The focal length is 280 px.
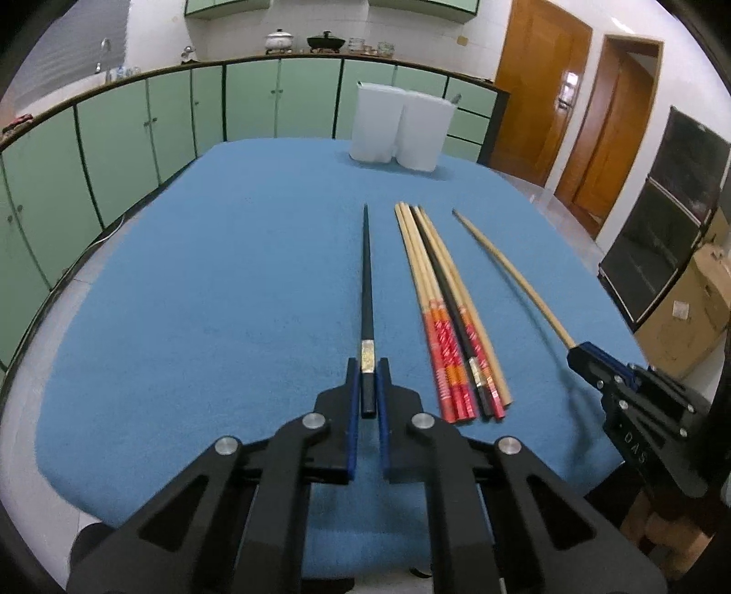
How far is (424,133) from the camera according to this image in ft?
1.20

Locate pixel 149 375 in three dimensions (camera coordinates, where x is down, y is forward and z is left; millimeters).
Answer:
(47, 130, 135)

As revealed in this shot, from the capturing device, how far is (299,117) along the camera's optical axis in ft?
5.71

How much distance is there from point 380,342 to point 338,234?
0.12m

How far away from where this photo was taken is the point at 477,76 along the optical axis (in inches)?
68.39

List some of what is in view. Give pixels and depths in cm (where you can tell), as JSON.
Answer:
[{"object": "white two-compartment holder", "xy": [402, 128], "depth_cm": 36.5}, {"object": "black chopstick", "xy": [367, 283], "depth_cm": 19.3}, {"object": "cardboard box", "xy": [685, 311]}, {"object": "blue cloth", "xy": [206, 297], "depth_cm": 18.0}]

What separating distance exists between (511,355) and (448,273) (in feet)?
0.28

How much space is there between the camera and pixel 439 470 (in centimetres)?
5.5

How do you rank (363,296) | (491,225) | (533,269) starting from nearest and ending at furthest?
(363,296) → (533,269) → (491,225)

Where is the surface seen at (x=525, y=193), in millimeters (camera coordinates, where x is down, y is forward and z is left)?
(-933, 2051, -1379)

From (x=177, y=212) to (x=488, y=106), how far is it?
212.8 centimetres

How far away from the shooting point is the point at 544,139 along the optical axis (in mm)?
2039

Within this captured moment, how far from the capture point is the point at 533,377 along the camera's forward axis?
0.17 metres

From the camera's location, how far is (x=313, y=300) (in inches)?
7.58

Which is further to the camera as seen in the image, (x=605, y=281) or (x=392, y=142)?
(x=605, y=281)

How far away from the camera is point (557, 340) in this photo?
0.652ft

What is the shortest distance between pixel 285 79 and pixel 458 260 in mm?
2113

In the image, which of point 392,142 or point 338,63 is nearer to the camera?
point 392,142
